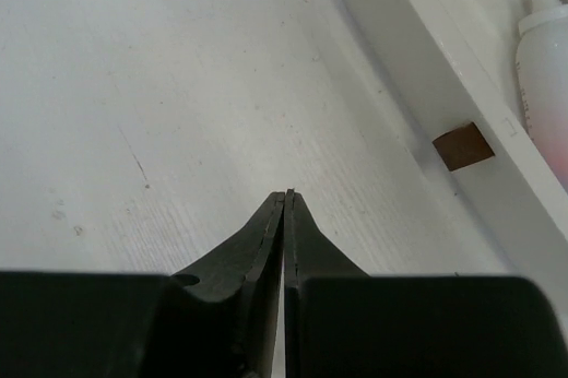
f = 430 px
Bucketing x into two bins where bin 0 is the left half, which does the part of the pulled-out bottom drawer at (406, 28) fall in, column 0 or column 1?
column 1
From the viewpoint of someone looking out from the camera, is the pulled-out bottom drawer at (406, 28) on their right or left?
right
